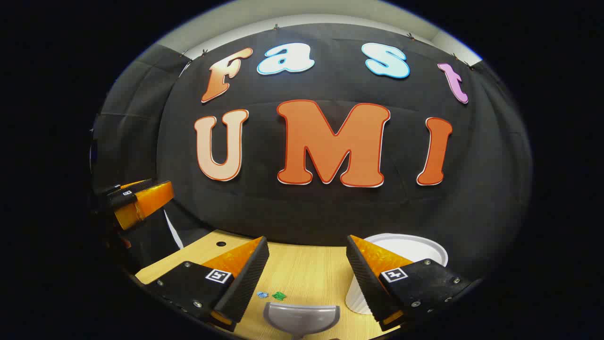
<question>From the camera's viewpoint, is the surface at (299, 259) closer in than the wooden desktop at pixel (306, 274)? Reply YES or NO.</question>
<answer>NO</answer>
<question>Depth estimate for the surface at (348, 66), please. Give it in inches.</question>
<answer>Relative to the camera, the surface at (348, 66) sits at a depth of 15.7 in.</answer>
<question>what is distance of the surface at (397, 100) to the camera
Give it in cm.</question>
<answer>From where the picture was taken, the surface at (397, 100) is about 41.2 cm away.</answer>
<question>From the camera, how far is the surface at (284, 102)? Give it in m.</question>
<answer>The surface at (284, 102) appears at a camera distance of 0.439 m.</answer>
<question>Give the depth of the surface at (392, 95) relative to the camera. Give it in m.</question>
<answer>The estimated depth of the surface at (392, 95) from the camera is 0.410 m.</answer>
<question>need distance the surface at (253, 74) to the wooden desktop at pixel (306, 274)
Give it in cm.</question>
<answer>The Euclidean distance from the surface at (253, 74) to the wooden desktop at pixel (306, 274) measures 86.1 cm.</answer>
